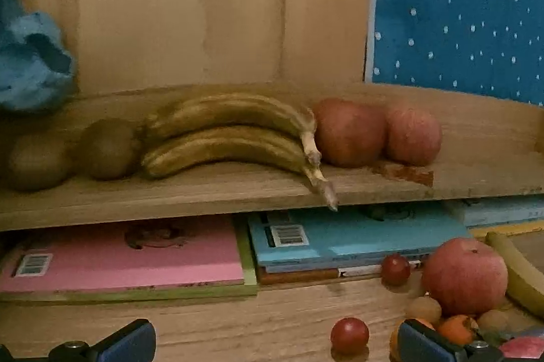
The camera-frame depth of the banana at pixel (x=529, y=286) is 0.255 metres.
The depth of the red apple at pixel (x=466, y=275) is 0.239 metres.
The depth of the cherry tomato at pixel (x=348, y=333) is 0.228 metres.
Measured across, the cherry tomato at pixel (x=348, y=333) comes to 0.025 metres.
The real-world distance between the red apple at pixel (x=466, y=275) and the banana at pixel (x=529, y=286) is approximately 0.077 metres.
